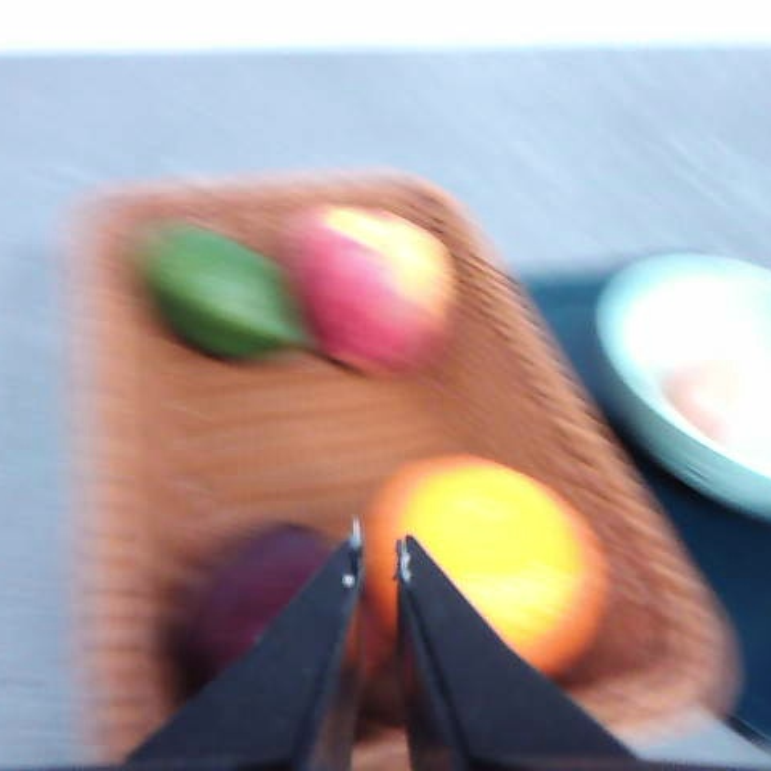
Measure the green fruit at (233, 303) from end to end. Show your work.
True span ≈ 8.4 cm
Endpoints: (147, 260), (305, 339)
Span in pixels = √((305 − 147)² + (339 − 260)²) = 177 px
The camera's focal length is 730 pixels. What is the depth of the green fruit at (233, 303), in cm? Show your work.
Distance = focal length × true span / span in pixels = 730 × 8.4 / 177 = 34.6 cm
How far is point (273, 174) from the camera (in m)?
0.52
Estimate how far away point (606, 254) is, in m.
0.49
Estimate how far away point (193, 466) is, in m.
0.33
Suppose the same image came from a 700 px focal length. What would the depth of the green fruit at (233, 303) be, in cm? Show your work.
Distance = focal length × true span / span in pixels = 700 × 8.4 / 177 = 33.2 cm
